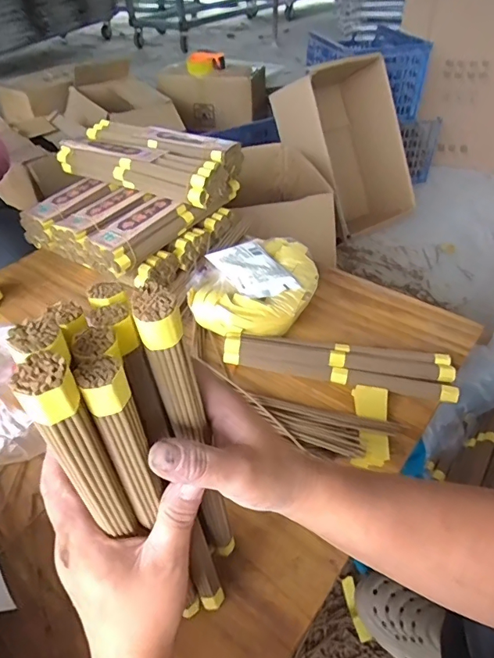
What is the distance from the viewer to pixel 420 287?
141.8 cm

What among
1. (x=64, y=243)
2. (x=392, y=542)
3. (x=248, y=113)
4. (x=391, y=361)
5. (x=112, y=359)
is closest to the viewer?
(x=112, y=359)

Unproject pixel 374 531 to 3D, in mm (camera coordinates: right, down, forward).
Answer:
(90, 144, 320)

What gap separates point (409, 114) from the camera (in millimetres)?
1803

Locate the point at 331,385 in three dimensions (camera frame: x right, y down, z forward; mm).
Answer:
(115, 77, 613)

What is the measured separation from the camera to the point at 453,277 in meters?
1.390

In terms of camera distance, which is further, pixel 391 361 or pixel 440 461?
pixel 440 461

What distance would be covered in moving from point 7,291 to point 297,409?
0.548 metres

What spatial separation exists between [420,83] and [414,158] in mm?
286

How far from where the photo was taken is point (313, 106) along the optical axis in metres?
1.373

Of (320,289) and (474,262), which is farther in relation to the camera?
(474,262)

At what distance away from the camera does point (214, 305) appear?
0.655m

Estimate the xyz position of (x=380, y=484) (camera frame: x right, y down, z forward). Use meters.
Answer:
(0.099, 0.116, 0.336)

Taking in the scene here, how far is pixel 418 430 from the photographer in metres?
0.555

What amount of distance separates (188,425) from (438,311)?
21.22 inches

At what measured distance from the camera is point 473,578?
312mm

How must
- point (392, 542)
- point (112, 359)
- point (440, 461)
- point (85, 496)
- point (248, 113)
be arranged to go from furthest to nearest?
point (248, 113), point (440, 461), point (392, 542), point (85, 496), point (112, 359)

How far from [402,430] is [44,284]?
0.651 metres

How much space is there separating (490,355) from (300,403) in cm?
55.4

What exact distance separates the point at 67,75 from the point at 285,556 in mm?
2154

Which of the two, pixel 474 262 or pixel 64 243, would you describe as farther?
pixel 474 262

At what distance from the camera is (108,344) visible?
0.230 metres

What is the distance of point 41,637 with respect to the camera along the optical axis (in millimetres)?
409
